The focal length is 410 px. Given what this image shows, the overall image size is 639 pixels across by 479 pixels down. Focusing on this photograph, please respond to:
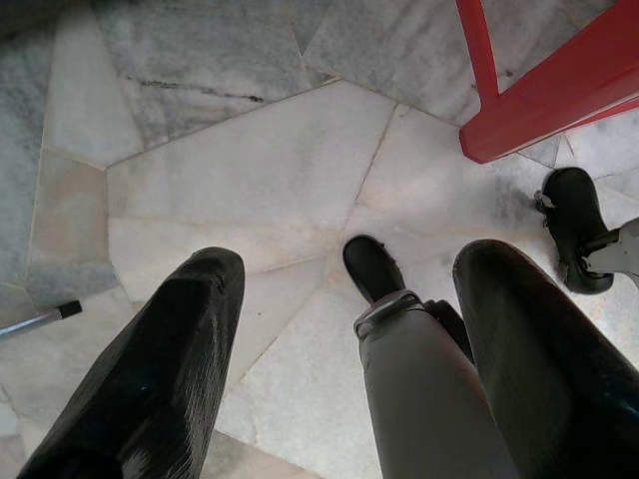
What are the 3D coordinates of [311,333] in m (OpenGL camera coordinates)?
(-0.024, -0.157, -0.683)

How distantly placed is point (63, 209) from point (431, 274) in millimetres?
634

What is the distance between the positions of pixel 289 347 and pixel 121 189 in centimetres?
39.0

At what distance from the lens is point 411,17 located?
0.606m

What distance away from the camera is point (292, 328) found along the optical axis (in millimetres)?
684

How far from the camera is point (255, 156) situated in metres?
0.652

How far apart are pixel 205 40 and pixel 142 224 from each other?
1.036ft

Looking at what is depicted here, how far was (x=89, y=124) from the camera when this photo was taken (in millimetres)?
670

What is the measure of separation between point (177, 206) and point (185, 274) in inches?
25.15

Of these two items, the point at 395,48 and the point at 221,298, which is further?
the point at 395,48

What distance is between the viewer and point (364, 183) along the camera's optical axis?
644mm

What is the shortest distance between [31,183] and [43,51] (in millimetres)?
218

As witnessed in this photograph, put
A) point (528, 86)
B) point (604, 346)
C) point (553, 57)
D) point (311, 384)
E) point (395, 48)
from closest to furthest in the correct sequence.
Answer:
point (604, 346)
point (553, 57)
point (528, 86)
point (395, 48)
point (311, 384)

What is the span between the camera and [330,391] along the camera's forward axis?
69.5 cm

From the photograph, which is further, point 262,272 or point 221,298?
point 262,272

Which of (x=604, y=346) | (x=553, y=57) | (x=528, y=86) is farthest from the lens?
(x=528, y=86)

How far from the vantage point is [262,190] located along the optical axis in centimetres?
65.8

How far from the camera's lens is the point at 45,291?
71.7 centimetres

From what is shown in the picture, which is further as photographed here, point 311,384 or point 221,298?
point 311,384

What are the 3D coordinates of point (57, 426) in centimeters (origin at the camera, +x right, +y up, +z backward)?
(-3.6, -2.5, -5.5)

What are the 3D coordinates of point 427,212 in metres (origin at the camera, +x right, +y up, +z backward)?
(0.162, 0.045, -0.642)

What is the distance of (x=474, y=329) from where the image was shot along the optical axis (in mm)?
93

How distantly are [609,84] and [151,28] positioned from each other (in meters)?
0.632
